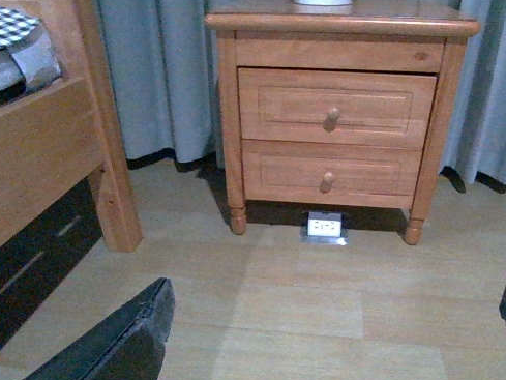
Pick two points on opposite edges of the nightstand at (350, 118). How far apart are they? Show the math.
Actual size ≈ 43.6 cm
Edges: (221, 110), (447, 124)
Size in pixels = √((447 - 221)² + (124 - 110)²) = 226 px
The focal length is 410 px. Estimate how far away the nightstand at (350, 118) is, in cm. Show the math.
Distance from the camera = focal length × actual size / size in pixels = 410 × 43.6 / 226 = 79.1 cm
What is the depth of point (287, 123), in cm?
81.9
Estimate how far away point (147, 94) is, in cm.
115.1
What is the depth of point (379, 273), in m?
0.879
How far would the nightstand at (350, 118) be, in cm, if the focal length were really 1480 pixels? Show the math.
Distance from the camera = focal length × actual size / size in pixels = 1480 × 43.6 / 226 = 285.5 cm
